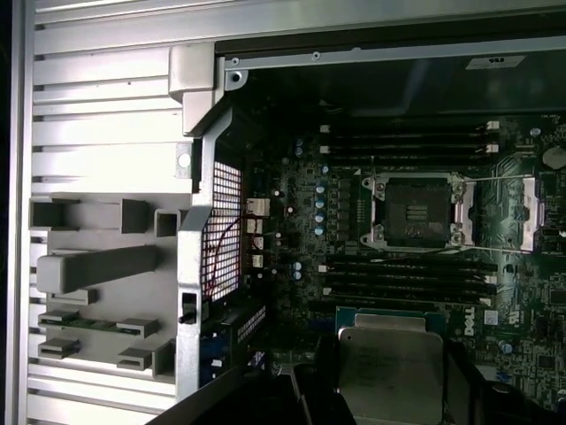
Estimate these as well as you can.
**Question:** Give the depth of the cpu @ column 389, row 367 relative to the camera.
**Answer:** Around 154mm

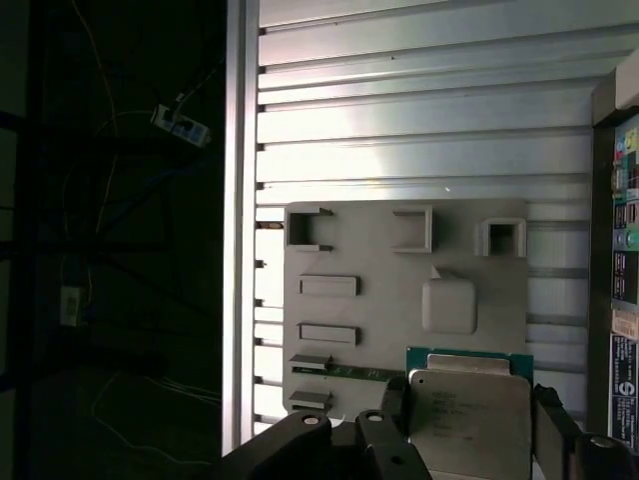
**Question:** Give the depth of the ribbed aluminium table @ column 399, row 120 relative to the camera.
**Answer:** Around 365mm

